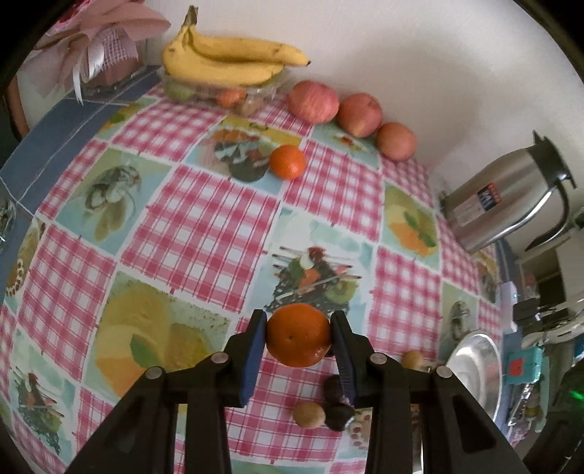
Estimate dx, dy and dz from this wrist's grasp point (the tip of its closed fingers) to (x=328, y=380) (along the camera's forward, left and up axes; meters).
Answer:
(0.041, -0.028, -0.072)

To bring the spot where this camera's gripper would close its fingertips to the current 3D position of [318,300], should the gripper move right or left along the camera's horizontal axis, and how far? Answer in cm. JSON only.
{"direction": "right", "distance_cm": 2.1}

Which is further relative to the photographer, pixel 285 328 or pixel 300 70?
pixel 300 70

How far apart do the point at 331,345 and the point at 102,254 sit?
0.688 ft

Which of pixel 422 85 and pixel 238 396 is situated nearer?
pixel 238 396

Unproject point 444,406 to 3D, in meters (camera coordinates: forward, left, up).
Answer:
(0.046, -0.045, -0.046)

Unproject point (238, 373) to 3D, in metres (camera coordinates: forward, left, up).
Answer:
(0.069, 0.020, -0.041)

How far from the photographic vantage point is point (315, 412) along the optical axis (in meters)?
0.148

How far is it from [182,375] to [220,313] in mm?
111

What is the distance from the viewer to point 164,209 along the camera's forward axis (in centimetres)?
18.9

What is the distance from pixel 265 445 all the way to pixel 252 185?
10.10 inches

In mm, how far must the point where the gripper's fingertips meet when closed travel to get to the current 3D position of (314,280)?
87

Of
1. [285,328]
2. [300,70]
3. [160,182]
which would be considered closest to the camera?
[285,328]

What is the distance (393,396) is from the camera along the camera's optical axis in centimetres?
5.4

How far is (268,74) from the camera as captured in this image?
23.4 centimetres

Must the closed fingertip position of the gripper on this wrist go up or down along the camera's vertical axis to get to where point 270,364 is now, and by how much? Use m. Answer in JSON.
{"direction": "down", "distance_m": 0.055}

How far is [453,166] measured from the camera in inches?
14.47

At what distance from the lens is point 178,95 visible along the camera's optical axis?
0.232 meters

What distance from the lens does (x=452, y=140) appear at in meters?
0.318

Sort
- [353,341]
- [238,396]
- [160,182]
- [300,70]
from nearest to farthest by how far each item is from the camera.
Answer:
1. [238,396]
2. [353,341]
3. [160,182]
4. [300,70]

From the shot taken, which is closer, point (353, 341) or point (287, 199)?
point (353, 341)

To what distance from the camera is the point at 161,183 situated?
19.6cm

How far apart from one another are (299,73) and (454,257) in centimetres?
41.1

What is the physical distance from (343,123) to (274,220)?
8.95 inches

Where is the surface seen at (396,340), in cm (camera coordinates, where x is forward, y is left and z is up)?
(21.9, -11.1, -9.2)

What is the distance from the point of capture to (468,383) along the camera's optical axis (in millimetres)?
232

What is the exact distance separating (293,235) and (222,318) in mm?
106
